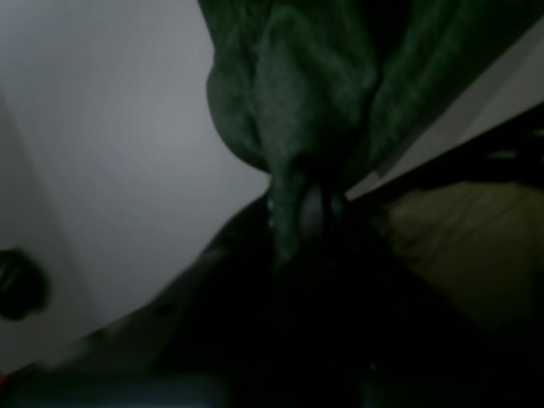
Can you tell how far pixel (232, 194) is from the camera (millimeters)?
225mm
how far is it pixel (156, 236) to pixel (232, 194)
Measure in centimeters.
8.4cm
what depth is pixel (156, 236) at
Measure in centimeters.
26.4cm
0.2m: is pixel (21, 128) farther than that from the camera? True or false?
true
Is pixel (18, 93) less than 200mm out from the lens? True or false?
false
